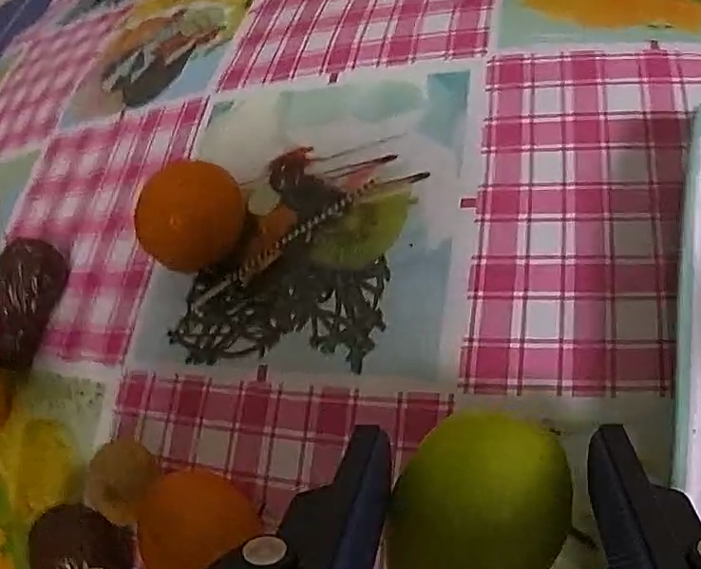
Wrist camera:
I need to know which is nearer the camera, the point at 222,104 or the point at 540,157. Use a full sentence.
Of the point at 222,104 and the point at 540,157, the one in front from the camera's view is the point at 540,157.
Estimate depth: the point at 535,464. Use a full sentence.
From the lens, the point at 535,464 is about 9.8 cm away.
How far from the point at 222,104 is the point at 540,157? Use a full sentence.
The distance of the point at 540,157 from the point at 222,104 is about 14.2 cm.
